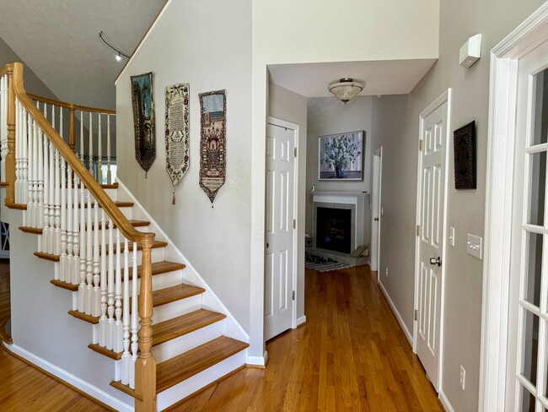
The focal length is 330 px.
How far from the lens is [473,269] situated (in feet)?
5.73

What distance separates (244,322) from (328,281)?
272 centimetres

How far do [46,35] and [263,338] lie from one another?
15.4ft

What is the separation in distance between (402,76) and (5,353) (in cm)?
414

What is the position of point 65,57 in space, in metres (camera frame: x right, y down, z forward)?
(-2.91, -2.06, 4.66)

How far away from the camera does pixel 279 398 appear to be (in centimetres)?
228

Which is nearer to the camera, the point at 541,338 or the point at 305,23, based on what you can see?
the point at 541,338

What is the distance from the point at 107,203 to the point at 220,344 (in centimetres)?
141

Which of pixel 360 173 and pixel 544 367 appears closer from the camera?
pixel 544 367

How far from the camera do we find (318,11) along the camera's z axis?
2.47 metres

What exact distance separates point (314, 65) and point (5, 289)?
203 inches

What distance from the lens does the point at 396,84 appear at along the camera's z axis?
116 inches

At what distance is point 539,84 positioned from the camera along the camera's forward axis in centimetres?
135

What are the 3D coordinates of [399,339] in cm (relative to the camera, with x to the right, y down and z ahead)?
(119, 127, 319)

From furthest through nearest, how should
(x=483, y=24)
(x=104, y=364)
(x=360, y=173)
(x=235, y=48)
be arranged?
(x=360, y=173) > (x=235, y=48) > (x=104, y=364) > (x=483, y=24)

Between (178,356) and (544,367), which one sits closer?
(544,367)

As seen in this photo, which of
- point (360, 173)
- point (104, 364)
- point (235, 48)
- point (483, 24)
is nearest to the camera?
point (483, 24)

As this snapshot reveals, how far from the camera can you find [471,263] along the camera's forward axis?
1771 millimetres

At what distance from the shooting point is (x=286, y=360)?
2803 mm

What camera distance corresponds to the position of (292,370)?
2.65m

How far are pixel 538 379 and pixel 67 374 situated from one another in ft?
9.32

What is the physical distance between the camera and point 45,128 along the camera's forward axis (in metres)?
2.39

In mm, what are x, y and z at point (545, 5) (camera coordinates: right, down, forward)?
(923, -680, 1135)
